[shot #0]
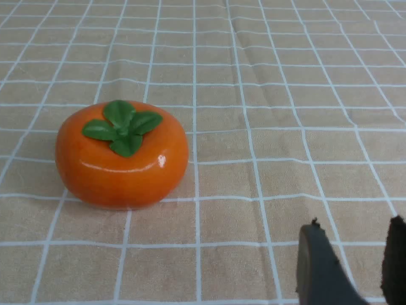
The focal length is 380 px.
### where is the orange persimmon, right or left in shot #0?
Left.

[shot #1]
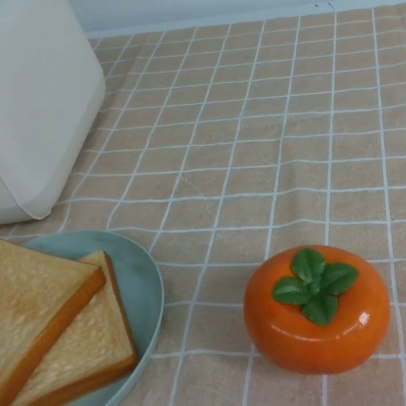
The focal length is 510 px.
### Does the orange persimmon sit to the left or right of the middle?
Right.

